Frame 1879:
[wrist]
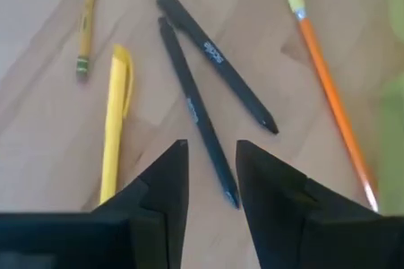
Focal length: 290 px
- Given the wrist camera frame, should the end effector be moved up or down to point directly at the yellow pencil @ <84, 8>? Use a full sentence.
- The gripper, to aim squarely at the yellow pencil @ <84, 8>, must move in the image up.
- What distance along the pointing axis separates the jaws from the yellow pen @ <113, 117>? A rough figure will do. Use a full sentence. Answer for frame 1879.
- For the fingertips to be even with the yellow pen @ <113, 117>, the arm must advance 0.08 m.
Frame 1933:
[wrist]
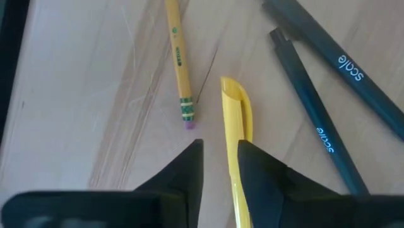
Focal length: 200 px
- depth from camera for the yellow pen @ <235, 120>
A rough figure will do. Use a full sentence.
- The yellow pen @ <235, 120> lies at roughly 0.11 m from the camera.
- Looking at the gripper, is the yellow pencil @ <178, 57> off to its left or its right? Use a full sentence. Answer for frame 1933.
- The side of the gripper that the yellow pencil @ <178, 57> is on is the left.
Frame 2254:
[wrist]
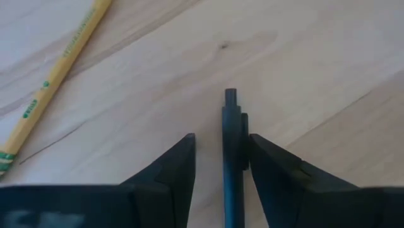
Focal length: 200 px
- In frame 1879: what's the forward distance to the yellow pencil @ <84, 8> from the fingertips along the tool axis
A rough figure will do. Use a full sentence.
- Moving straight along its axis, the tool tip reaches the level of the yellow pencil @ <84, 8> after 0.13 m.
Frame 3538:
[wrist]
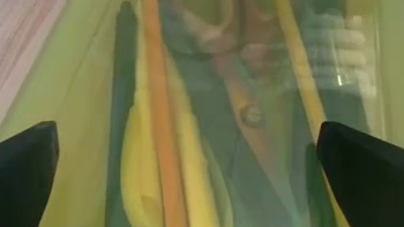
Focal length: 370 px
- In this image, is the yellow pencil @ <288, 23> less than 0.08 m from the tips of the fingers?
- No.
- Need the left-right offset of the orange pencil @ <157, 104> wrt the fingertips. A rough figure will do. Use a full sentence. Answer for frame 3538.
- Measured sideways from the fingers, the position of the orange pencil @ <157, 104> is 0.01 m left.
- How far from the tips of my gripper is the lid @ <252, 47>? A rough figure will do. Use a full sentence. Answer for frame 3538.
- The separation between the fingertips and the lid @ <252, 47> measures 0.09 m.
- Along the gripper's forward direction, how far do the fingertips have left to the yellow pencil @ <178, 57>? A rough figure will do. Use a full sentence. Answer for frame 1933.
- The remaining forward travel before the fingers are even with the yellow pencil @ <178, 57> is 0.03 m.
